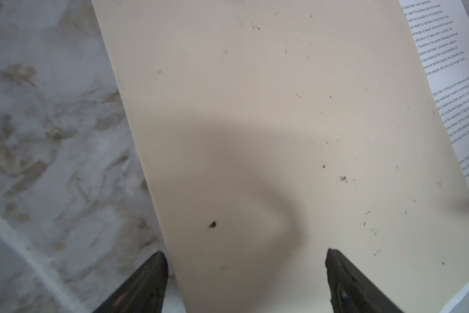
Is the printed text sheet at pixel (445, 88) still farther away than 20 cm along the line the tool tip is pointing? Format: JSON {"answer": false}
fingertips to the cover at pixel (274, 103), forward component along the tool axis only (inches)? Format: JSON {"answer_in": 2.3}
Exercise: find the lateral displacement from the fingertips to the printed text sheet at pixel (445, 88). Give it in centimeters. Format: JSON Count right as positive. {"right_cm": 19.2}
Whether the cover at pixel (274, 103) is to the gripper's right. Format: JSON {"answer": true}
